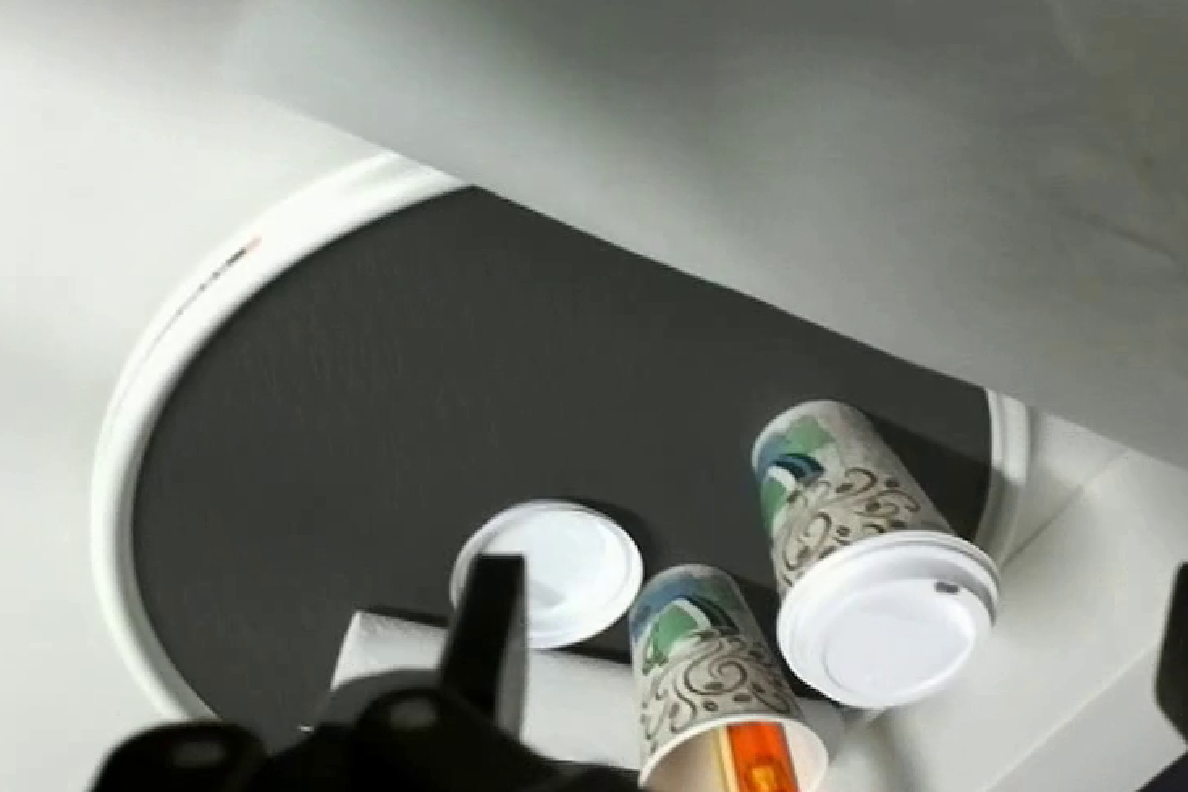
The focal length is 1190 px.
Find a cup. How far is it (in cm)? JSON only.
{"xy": [888, 581], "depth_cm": 45.2}
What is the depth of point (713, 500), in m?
0.58
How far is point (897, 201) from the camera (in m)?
0.27
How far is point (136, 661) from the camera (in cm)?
57.4
